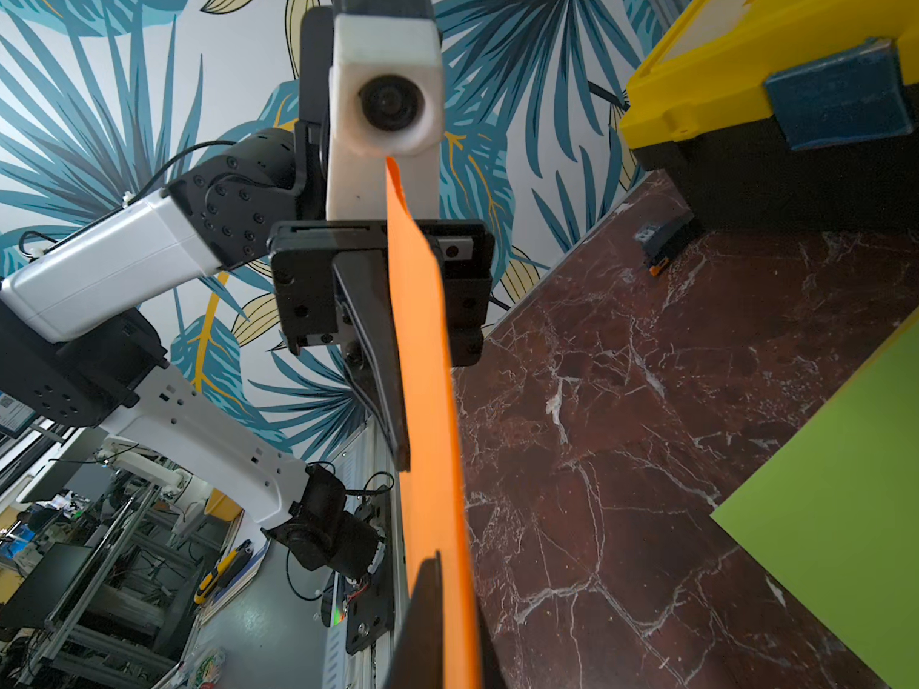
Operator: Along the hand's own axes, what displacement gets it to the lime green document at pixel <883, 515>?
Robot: Right by 24.7 centimeters, down by 9.4 centimeters and forward by 10.4 centimeters.
